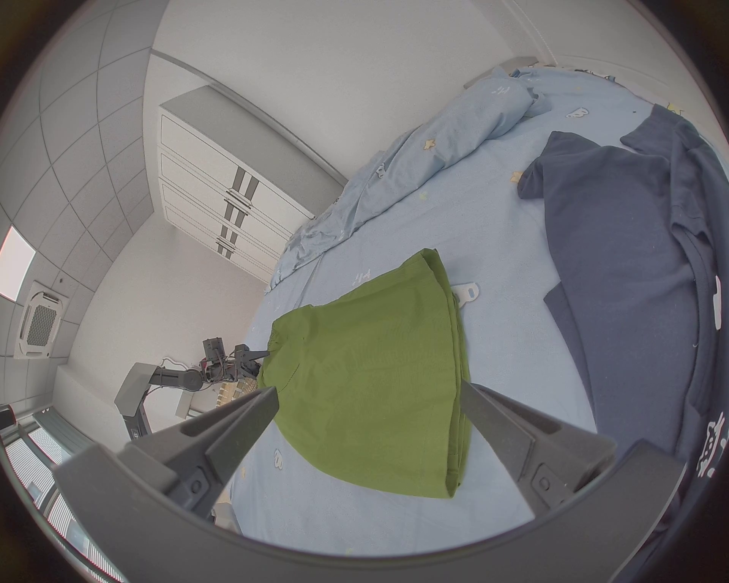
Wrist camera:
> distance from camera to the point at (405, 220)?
About 405 mm
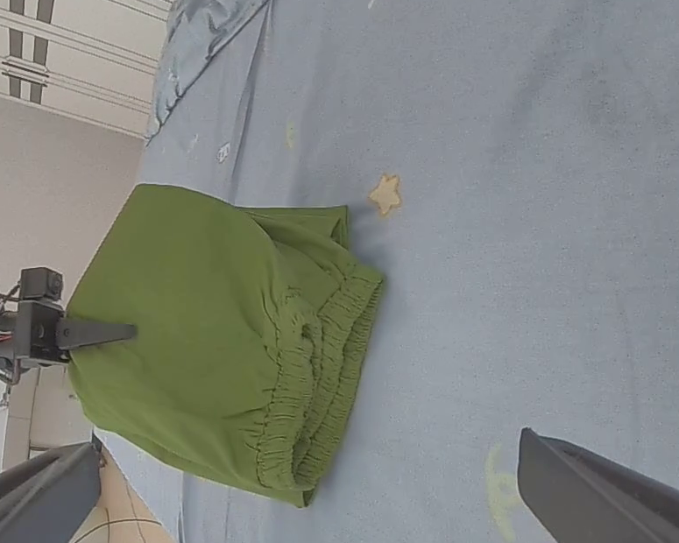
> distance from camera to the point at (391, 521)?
About 298 mm
